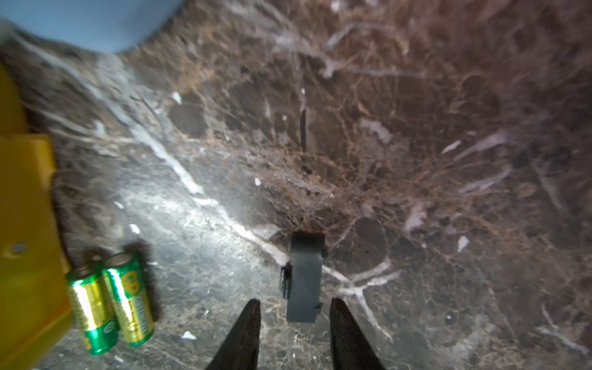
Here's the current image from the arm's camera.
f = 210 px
### which way to nudge the arm for the clock at 90,22, left or right
left

### Estimate the distance between the camera and the dark cover at 304,272. A rough figure will do.
11 centimeters

